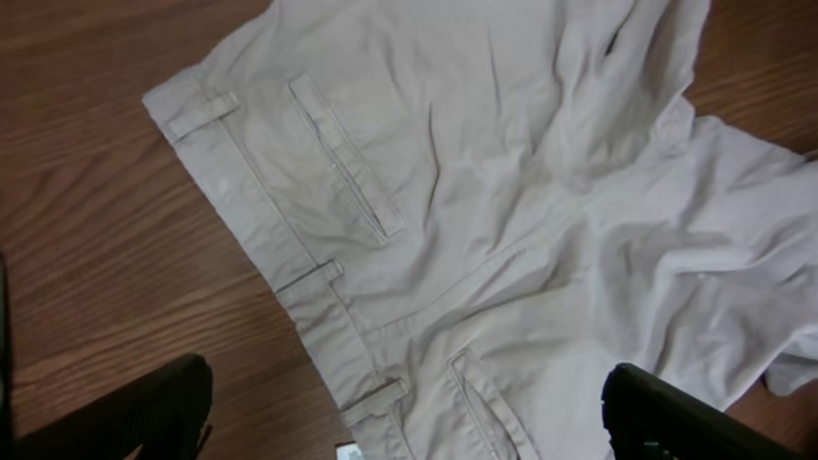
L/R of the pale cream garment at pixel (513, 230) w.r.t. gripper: Right
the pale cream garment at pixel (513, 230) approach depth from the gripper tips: 24.6 centimetres
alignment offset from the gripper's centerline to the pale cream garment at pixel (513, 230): 8.7 centimetres to the right; 8.3 centimetres down
